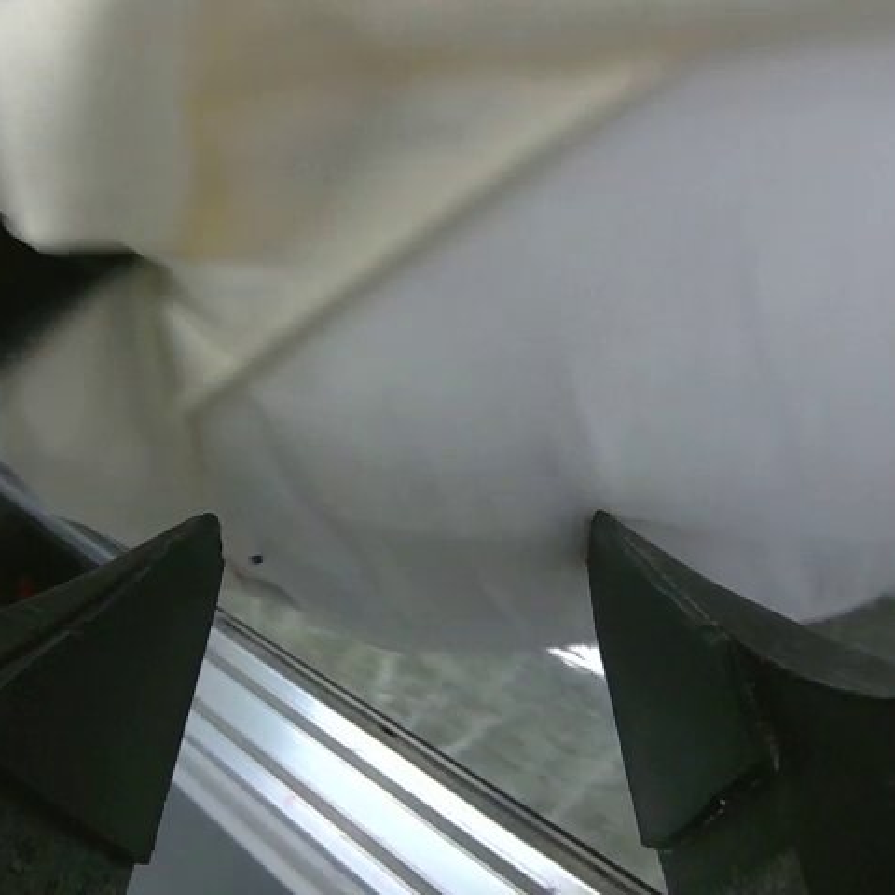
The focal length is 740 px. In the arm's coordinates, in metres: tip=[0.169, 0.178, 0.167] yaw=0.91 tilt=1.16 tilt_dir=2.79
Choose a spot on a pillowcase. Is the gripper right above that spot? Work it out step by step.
Pillowcase: pixel (282, 112)
Where the gripper would land: (401, 534)
Offset right in the picture ~ 0.010 m (as if seen from straight overhead; perspective puts the point's pixel left of the landing spot)
Offset up in the picture ~ 0.065 m
Picture right, in the arm's axes = (cos(yaw), sin(yaw)) = (cos(0.91), sin(0.91)) = (0.614, 0.790)
Picture up, in the arm's axes = (-sin(yaw), cos(yaw)) = (-0.790, 0.614)
Move = offset right * picture right + offset up * picture up = 0.010 * (0.614, 0.790) + 0.065 * (-0.790, 0.614) = (-0.045, 0.048) m
Target = tip + move = (0.169, 0.178) + (-0.045, 0.048) = (0.124, 0.226) m
Length of the move = sqrt((-0.045)**2 + 0.048**2) = 0.066 m
Lined up (within 0.02 m)? 0.066 >= 0.02, so no
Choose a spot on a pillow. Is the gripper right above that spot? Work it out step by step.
Pillow: pixel (655, 317)
Where the gripper would land: (401, 534)
Offset right in the picture ~ 0.054 m
Offset up in the picture ~ 0.035 m
Picture right, in the arm's axes = (cos(yaw), sin(yaw)) = (cos(0.91), sin(0.91)) = (0.614, 0.790)
Picture up, in the arm's axes = (-sin(yaw), cos(yaw)) = (-0.790, 0.614)
Move = offset right * picture right + offset up * picture up = 0.054 * (0.614, 0.790) + 0.035 * (-0.790, 0.614) = (0.006, 0.064) m
Target = tip + move = (0.169, 0.178) + (0.006, 0.064) = (0.175, 0.242) m
Length of the move = sqrt(0.006**2 + 0.064**2) = 0.064 m
Lined up (within 0.02 m)? 0.064 >= 0.02, so no
